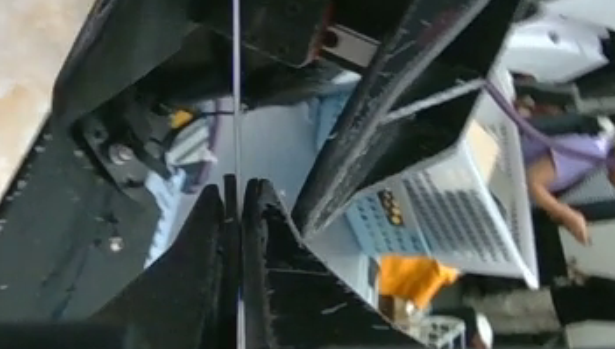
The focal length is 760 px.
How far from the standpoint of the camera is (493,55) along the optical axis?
0.684 ft

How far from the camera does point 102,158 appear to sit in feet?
1.426

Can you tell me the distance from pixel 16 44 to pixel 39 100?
1.31 inches

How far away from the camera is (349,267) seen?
35.96 inches

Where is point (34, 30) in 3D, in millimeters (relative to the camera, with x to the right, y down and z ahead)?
(-152, -79, 403)

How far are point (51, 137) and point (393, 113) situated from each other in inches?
10.54

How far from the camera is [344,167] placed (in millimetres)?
173

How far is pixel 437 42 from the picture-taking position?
0.179 m

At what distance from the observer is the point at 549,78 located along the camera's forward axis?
55.3 cm

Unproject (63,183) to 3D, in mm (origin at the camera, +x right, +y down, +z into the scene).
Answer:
(-135, 5, 409)

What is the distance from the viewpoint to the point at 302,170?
805 millimetres

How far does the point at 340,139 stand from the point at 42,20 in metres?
0.296

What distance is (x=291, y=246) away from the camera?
0.351 ft

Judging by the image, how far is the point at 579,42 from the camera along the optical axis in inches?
20.49

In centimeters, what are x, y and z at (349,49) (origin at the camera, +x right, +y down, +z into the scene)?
(1.3, -4.0, 23.9)

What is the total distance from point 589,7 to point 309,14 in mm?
270

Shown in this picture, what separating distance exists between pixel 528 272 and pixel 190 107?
50.6cm
